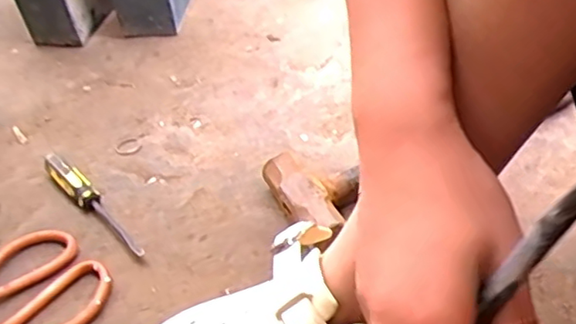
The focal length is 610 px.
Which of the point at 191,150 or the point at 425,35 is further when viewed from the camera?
the point at 191,150

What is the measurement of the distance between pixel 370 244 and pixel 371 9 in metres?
0.11

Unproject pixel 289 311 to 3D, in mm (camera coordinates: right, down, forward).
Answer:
(1, 94, 387)

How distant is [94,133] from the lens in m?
0.67

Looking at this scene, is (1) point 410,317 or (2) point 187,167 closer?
(1) point 410,317

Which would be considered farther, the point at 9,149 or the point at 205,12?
the point at 205,12

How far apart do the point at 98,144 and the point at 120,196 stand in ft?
0.28

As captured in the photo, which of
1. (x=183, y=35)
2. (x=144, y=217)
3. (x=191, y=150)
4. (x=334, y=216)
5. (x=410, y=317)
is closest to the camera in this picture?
(x=410, y=317)

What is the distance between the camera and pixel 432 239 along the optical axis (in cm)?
26.6

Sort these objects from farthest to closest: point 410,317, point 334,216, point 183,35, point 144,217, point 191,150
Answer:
1. point 183,35
2. point 191,150
3. point 144,217
4. point 334,216
5. point 410,317

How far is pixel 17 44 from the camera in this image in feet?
2.76

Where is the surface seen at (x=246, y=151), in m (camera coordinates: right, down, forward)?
(-0.042, -0.011, 0.626)

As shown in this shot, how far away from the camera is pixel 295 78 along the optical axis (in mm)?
708

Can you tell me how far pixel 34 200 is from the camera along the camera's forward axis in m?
0.62

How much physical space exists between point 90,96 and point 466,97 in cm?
53.8

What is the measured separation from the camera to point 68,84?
2.483 feet

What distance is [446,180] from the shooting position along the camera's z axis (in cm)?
27.4

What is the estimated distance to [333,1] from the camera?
2.630 ft

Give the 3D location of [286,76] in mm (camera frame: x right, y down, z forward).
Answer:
(-1, -99, 713)

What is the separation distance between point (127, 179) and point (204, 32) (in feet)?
0.88

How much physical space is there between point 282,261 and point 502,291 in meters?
0.18

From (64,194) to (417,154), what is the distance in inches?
16.81

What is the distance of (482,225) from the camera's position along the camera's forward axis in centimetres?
26.9
